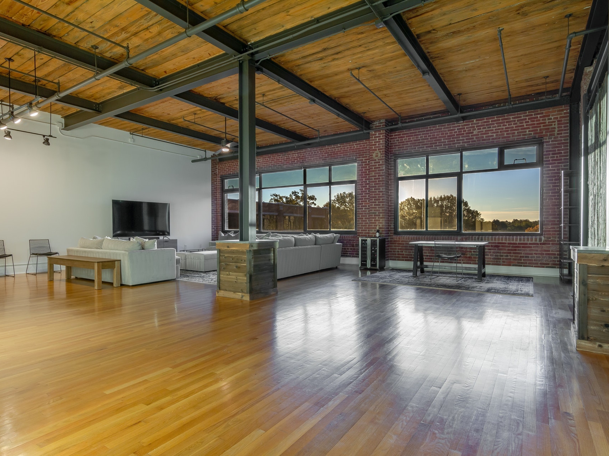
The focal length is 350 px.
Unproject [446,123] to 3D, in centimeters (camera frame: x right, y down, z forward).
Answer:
(343, -252, 853)

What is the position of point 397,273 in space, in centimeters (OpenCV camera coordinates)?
(207, 102, 786)

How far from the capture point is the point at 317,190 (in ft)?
35.8

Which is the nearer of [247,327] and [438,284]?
[247,327]

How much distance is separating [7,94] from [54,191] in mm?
2278

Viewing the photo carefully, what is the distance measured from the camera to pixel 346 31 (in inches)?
185

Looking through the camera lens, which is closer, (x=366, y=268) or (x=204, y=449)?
(x=204, y=449)

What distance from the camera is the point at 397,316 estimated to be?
167 inches

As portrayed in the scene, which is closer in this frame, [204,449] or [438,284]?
[204,449]

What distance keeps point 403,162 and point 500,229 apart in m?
2.81

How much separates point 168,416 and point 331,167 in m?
9.15

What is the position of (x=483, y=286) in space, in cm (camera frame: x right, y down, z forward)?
(311, 101, 616)

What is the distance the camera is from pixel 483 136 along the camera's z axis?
8.03 m

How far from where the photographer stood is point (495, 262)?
7943 mm

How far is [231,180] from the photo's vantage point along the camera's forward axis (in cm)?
1309

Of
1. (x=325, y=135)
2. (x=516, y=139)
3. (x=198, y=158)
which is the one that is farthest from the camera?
(x=198, y=158)

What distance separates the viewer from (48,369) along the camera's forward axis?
2736mm

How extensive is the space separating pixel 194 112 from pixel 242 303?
5.53m

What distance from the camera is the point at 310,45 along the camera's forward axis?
5.36 m

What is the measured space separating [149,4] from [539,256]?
8230 mm

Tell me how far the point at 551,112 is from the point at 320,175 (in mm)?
5862

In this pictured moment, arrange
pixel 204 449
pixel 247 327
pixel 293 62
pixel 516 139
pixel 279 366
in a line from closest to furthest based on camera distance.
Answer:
pixel 204 449 < pixel 279 366 < pixel 247 327 < pixel 293 62 < pixel 516 139

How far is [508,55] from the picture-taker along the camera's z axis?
565 cm
